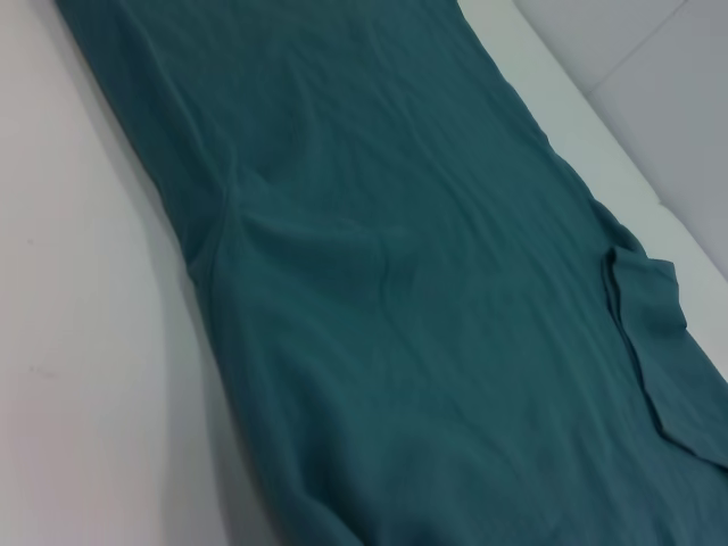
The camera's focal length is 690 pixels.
Q1. What's the depth of the surface at (x=46, y=418) in this frame? I need it in cm.
A1. approximately 18.9 cm

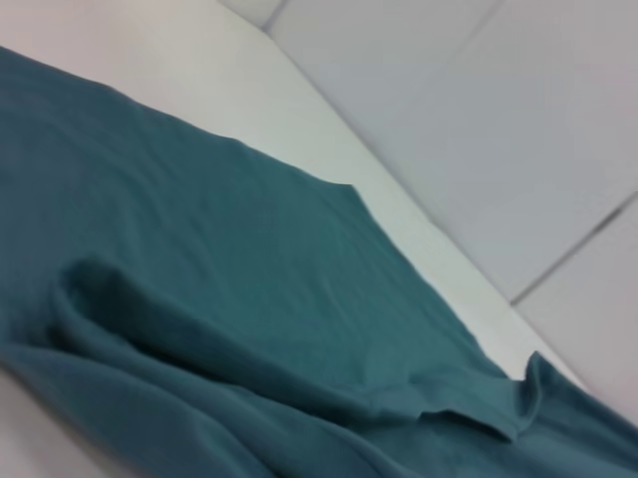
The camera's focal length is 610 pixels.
Q2. What's the depth of the surface at (x=485, y=234) in this frame? I need it in cm.
A2. approximately 96.7 cm

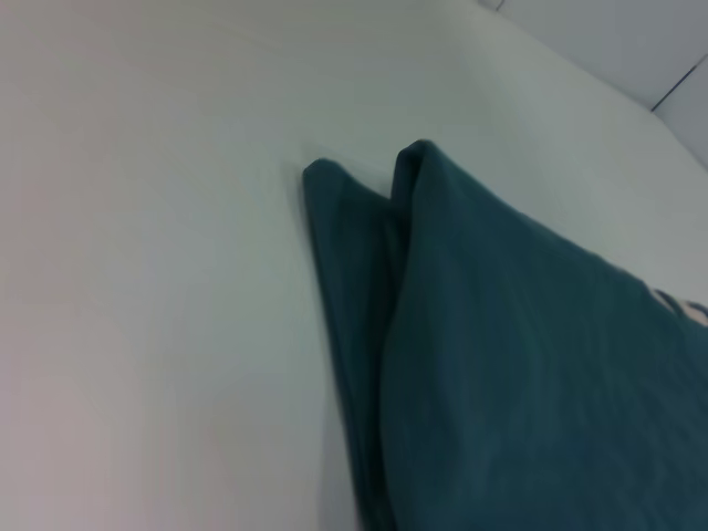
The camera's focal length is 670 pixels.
Q3. What's the depth of the surface at (x=336, y=172) in this frame? I need it in cm.
A3. approximately 35.8 cm

